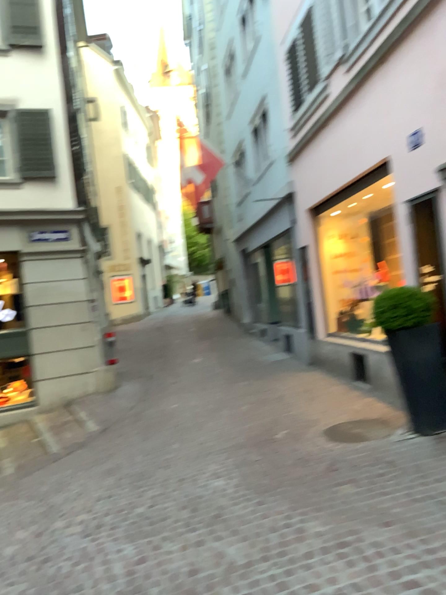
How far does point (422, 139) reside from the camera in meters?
4.24

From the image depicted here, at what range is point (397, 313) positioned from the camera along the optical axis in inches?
178

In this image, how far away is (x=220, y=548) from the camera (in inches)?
123

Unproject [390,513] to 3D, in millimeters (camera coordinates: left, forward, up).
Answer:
(-1060, 3137, -1401)

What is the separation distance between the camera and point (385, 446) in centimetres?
439

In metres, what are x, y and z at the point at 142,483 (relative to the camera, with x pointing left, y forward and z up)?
(0.73, 4.55, -1.76)

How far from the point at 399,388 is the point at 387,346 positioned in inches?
15.6

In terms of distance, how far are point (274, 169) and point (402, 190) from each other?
126 centimetres

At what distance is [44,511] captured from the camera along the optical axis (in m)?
4.42

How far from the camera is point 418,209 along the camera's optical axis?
14.9ft

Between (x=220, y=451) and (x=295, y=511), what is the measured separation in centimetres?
164

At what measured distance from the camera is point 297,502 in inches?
139

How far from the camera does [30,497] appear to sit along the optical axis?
4.85 meters

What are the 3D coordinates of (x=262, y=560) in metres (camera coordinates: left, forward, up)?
(-0.23, 2.88, -1.55)

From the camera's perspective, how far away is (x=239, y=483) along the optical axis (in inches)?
161
